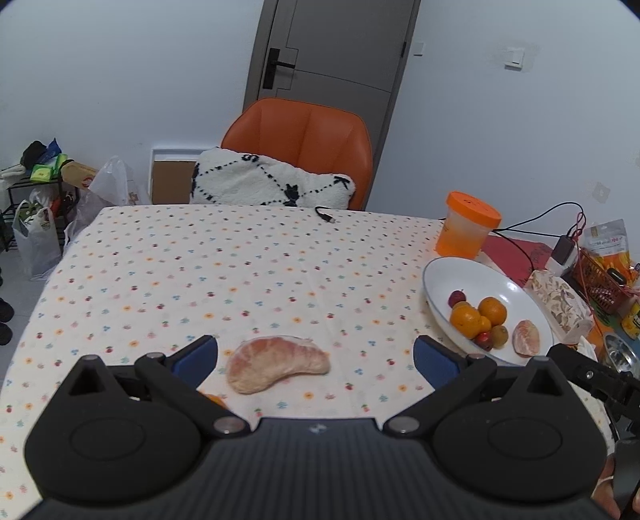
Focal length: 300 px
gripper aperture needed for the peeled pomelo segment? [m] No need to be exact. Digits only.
0.04
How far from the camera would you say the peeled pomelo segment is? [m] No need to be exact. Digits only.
0.23
